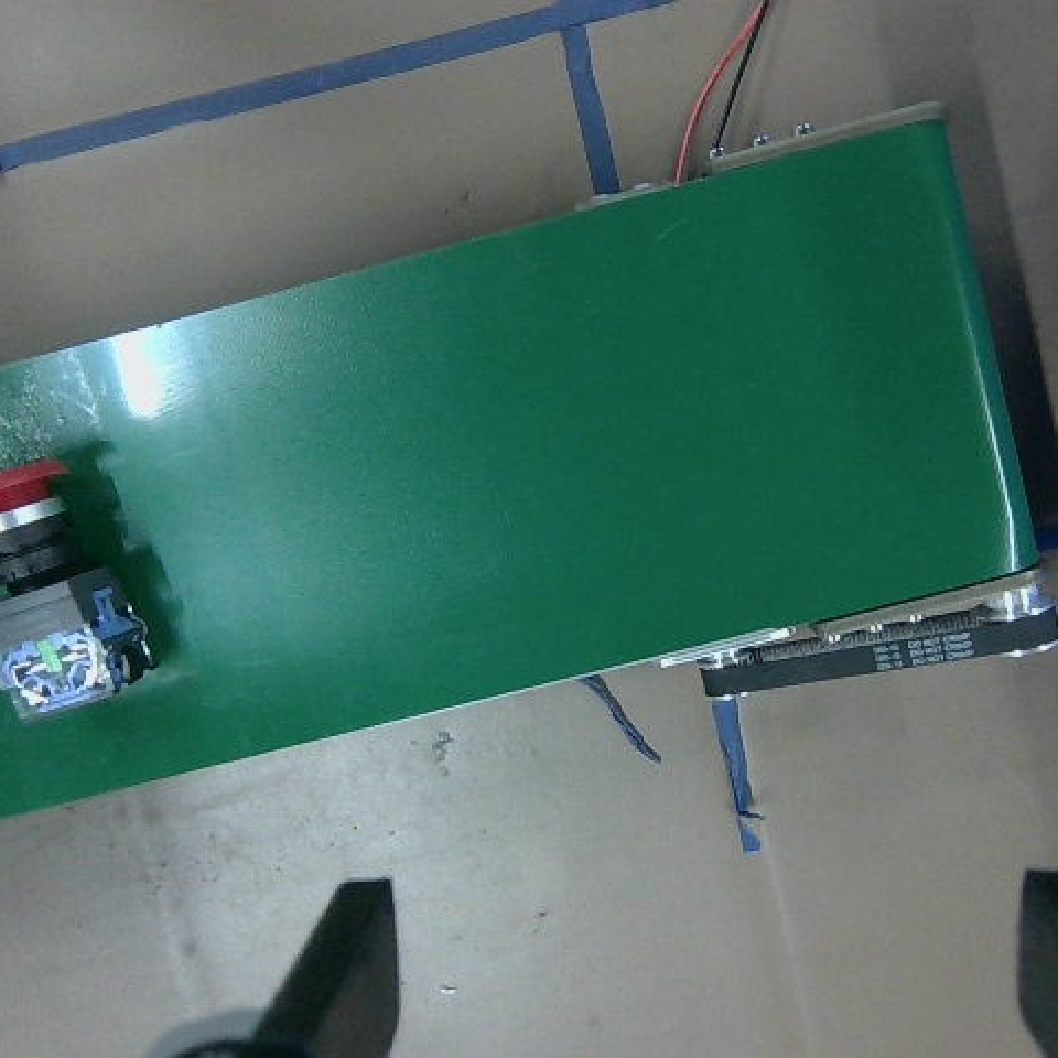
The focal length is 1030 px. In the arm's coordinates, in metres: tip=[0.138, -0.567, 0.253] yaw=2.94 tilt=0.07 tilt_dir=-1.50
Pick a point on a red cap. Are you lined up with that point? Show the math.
Red cap: at (16, 486)
Going straight down, the gripper lands at: (670, 645)
Gap right in the picture ≈ -0.212 m
Gap up in the picture ≈ 0.070 m
Picture right, in the arm's axes = (cos(yaw), sin(yaw)) = (cos(2.94), sin(2.94)) = (-0.980, 0.200)
Picture up, in the arm's axes = (-sin(yaw), cos(yaw)) = (-0.200, -0.980)
Move = gap right × picture right + gap up × picture up = -0.212 × (-0.980, 0.200) + 0.070 × (-0.200, -0.980) = (0.194, -0.111) m
Goal = tip + move = (0.138, -0.567) + (0.194, -0.111) = (0.332, -0.678) m
Distance to move = √(0.194² + (-0.111)²) = 0.224 m
Lined up (within 0.02 m)? 0.224 ≥ 0.02, so no
